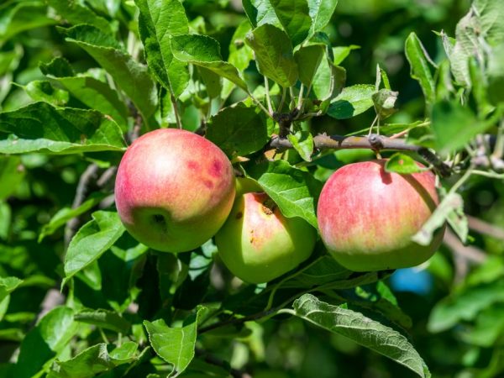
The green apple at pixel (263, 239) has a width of six centimetres.
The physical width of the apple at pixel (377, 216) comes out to seven centimetres.
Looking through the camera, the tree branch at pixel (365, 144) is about sixty-one centimetres away.
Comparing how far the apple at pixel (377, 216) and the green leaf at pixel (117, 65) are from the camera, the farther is the green leaf.
